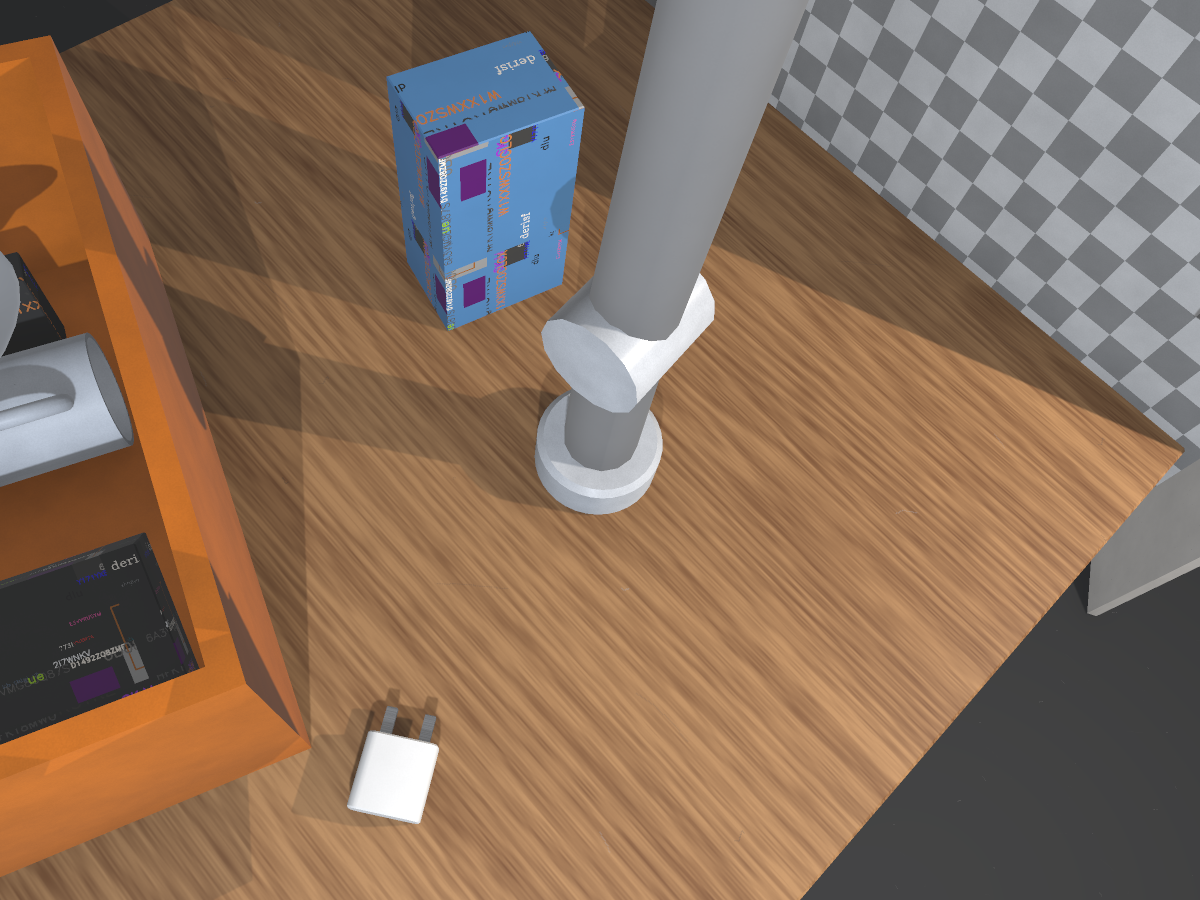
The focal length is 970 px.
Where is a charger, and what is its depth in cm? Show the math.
Location: (395, 772)
Endpoints: (362, 754), (432, 773)
Size in the image = sqrt((432 - 362)^2 + (773 - 754)^2) = 73 px
Actual size ≈ 4.0 cm
Distance = focal length * actual size / size in the image = 970 * 4.0 / 73 = 53.2 cm
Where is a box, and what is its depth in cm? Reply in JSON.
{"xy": [485, 175], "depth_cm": 55.0}
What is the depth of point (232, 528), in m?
0.547
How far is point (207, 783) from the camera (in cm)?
51.6
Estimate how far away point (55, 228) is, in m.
0.627
